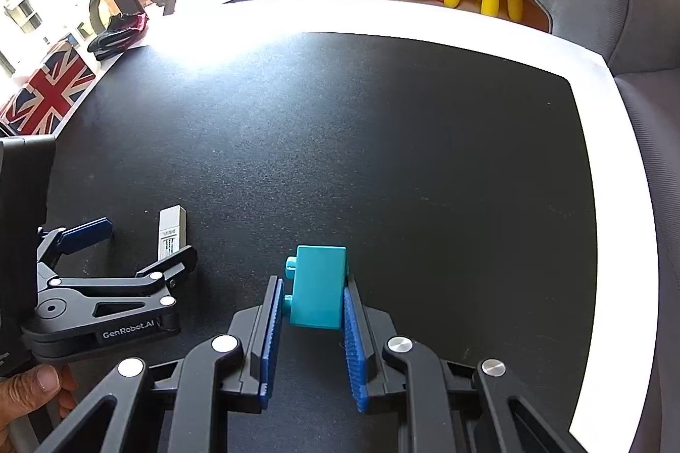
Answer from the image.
Question: Tell me the width of the teal toy brick in the real world. Roughly is fine.
Answer: roughly 19 millimeters

Question: Check the length of the teal toy brick. Roughly is fine.
Answer: roughly 31 millimeters

Question: What's the range from the camera to the teal toy brick? Roughly is fine.
Answer: roughly 115 millimeters

Question: Tell me how far into the scene the Union Jack tissue box sits, measured from the camera. Roughly is fine.
Answer: roughly 347 millimeters

